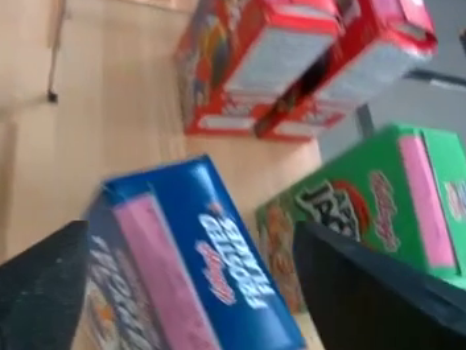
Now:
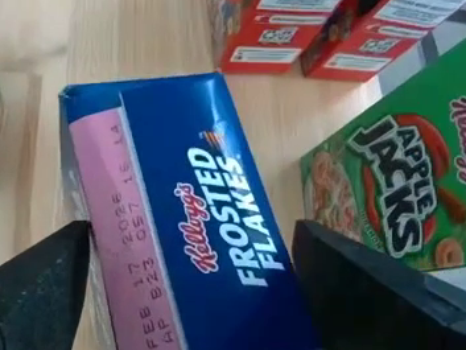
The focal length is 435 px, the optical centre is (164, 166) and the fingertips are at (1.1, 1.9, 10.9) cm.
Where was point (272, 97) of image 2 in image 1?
[231, 154]
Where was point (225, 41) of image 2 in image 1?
[194, 110]
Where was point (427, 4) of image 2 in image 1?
[352, 90]
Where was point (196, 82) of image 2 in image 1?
[194, 169]
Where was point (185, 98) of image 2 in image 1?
[192, 181]
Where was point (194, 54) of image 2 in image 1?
[166, 114]
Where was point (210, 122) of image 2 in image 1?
[211, 196]
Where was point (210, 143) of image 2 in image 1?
[213, 211]
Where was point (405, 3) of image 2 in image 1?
[336, 89]
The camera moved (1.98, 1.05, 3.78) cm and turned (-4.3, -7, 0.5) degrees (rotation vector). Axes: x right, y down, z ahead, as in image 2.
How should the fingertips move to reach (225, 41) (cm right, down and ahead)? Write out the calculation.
Same point in image 1: (194, 110)
Lens distortion: small
Corrected for the turn = (194, 110) rotated by (4.3, 7, -0.5) degrees = (248, 75)
Shift in y = 75 - 41 = 34 px
Pixels from centre = 75 - 166 = -91 px
Depth = (focal length * move down - pixels from centre * move ahead) / shift = (435 * 1.05 - (-91) * 3.78) / 34 = (456.75 - (-343.98)) / 34 = 800.73 / 34 = 23.6 cm
Right of the camera = (x - centre x) * depth / focal length = (225 - 164) * 23.6 / 435 = 3.3 cm
Down from the camera = (y - centre y) * depth / focal length = (41 - 166) * 23.6 / 435 = -6.8 cm
From the fingertips = (right, down, depth) - fingertips = (3.3, -6.8, 23.6) - (1.1, 1.9, 10.9) = (2.2, -8.7, 12.7) cm
Between the fingers? no
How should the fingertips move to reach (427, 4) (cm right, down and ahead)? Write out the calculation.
Same point in image 1: (352, 90)
Lens distortion: small
Corrected for the turn = (352, 90) rotated by (4.3, 7, -0.5) degrees = (422, 48)
Shift in y = 48 - 4 = 44 px
Pixels from centre = 48 - 166 = -118 px
Depth = (focal length * move down - pixels from centre * move ahead) / shift = (435 * 1.05 - (-118) * 3.78) / 44 = (456.75 - (-446.04)) / 44 = 902.79 / 44 = 20.5 cm
Right of the camera = (x - centre x) * depth / focal length = (427 - 164) * 20.5 / 435 = 12.4 cm
Down from the camera = (y - centre y) * depth / focal length = (4 - 166) * 20.5 / 435 = -7.6 cm
From the fingertips = (right, down, depth) - fingertips = (12.4, -7.6, 20.5) - (1.1, 1.9, 10.9) = (11.3, -9.5, 9.6) cm
Between the fingers? no
